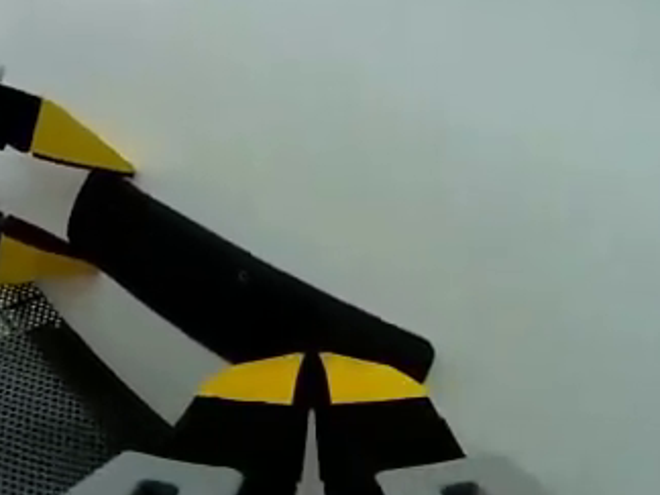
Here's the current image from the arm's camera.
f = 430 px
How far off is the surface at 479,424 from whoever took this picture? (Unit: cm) 13.7 cm
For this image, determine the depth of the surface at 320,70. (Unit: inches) 6.0 in
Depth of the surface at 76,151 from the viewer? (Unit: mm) 145 mm
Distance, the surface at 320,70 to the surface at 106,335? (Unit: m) 0.145 m
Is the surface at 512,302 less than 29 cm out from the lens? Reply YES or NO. YES
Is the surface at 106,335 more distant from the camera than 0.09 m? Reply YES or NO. YES
